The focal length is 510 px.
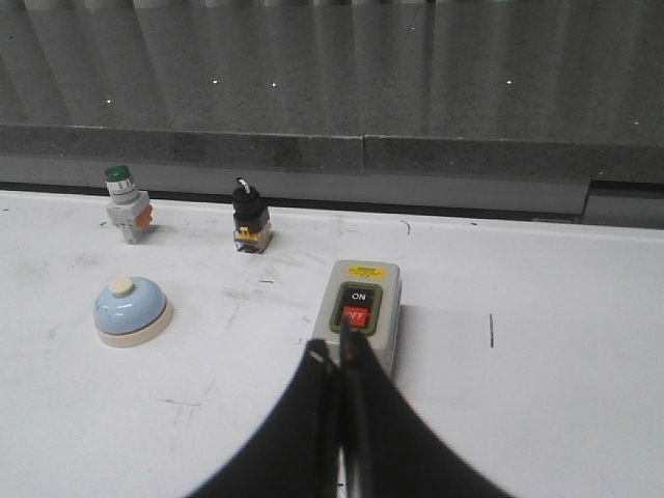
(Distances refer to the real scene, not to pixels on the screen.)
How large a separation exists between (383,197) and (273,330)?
0.687 feet

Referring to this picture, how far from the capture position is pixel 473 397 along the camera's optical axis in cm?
36.8

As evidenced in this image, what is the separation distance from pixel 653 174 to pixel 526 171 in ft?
0.353

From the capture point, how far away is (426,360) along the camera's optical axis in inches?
15.68

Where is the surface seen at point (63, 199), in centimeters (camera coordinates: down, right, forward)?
(-4.6, -33.0, 64.1)

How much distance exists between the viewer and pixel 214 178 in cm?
60.2

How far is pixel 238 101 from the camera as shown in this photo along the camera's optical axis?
2.012 ft

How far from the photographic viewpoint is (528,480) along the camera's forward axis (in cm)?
31.7

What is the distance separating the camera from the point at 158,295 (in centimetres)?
44.3

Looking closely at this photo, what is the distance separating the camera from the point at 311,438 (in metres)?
0.073

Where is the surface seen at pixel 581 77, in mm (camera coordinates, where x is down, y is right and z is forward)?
(-186, 294, 600)

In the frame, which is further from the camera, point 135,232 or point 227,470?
point 135,232

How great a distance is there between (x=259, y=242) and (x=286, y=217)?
0.215 feet

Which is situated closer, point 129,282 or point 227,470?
point 227,470

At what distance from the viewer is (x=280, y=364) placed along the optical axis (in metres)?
0.404

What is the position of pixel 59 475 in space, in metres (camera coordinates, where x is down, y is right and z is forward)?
(0.157, -0.177, 0.339)

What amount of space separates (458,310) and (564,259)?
4.92 inches

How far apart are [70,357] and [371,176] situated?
0.333m

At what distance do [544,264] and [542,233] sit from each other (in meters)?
0.048

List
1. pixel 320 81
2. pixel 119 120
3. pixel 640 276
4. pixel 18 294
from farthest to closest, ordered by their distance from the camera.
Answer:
pixel 320 81 > pixel 119 120 > pixel 18 294 > pixel 640 276

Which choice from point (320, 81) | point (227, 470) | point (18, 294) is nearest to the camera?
point (227, 470)

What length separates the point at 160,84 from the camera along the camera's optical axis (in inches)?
26.68

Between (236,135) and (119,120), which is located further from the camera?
(119,120)
